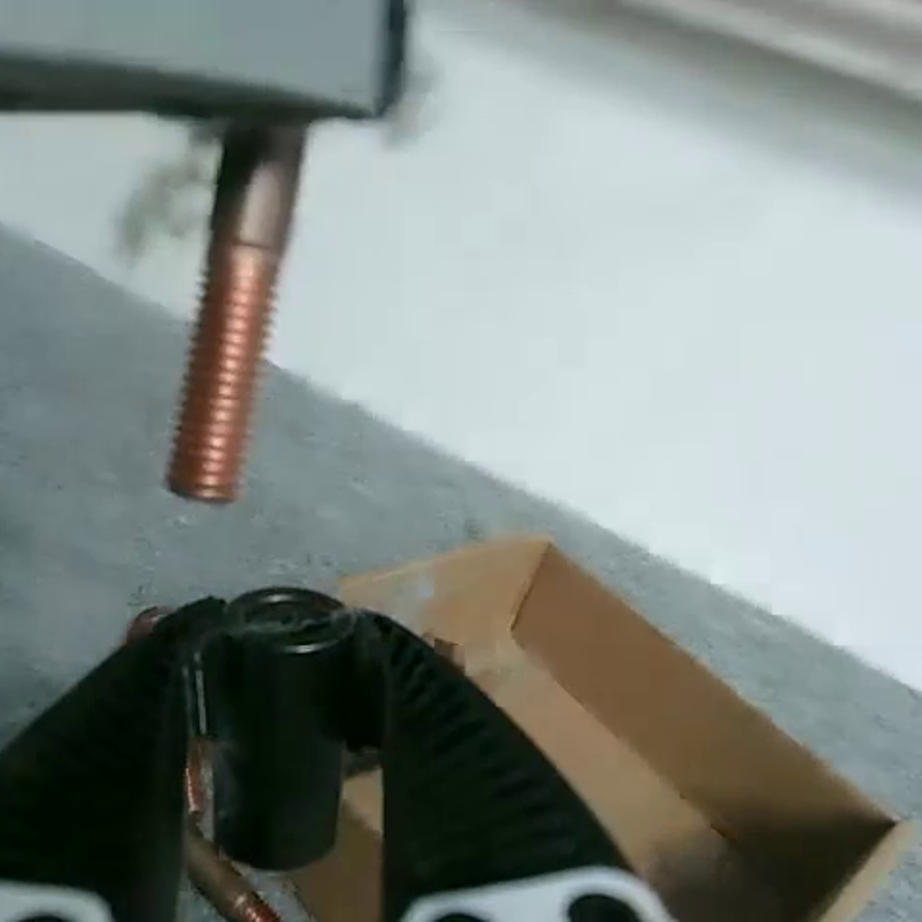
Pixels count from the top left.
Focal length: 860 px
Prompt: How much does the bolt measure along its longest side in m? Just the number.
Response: 0.046

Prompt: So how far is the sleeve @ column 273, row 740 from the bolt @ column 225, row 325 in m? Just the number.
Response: 0.054

